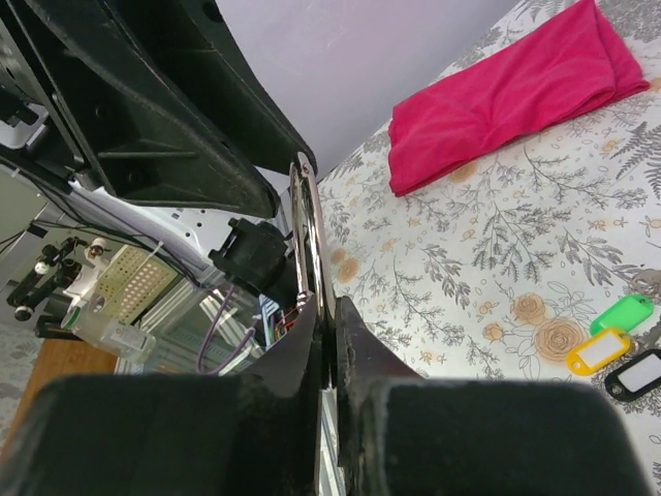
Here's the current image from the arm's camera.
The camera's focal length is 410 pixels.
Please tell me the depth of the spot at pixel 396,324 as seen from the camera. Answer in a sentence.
The distance between the lens and the spot at pixel 396,324 is 0.459 m.
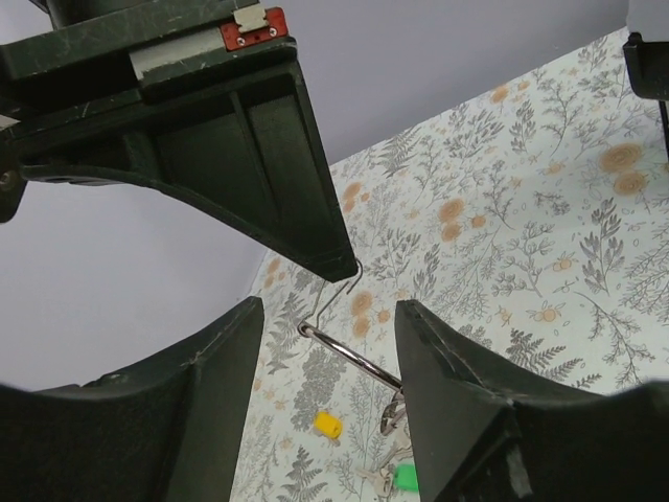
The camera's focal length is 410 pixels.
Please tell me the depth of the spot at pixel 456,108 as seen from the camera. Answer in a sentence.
The distance between the lens and the spot at pixel 456,108 is 0.704 m.
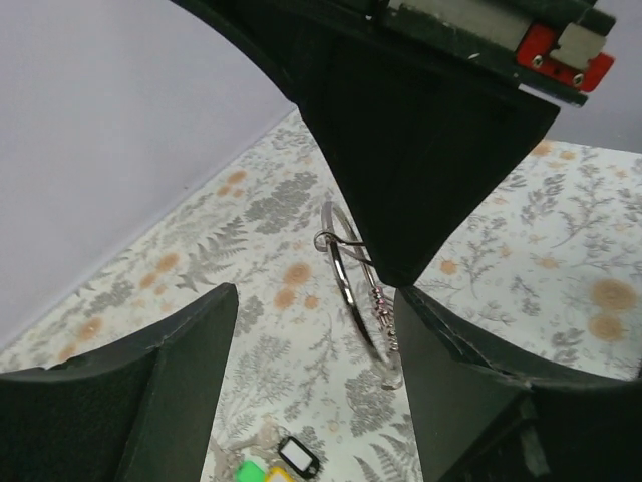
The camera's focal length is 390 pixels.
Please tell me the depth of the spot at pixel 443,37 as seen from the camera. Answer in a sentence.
The distance between the lens and the spot at pixel 443,37 is 0.082 m.
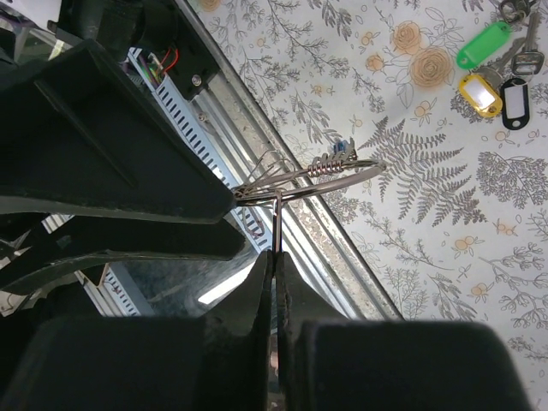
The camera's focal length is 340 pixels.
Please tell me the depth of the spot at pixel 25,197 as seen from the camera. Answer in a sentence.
The distance between the lens and the spot at pixel 25,197 is 0.106 m.
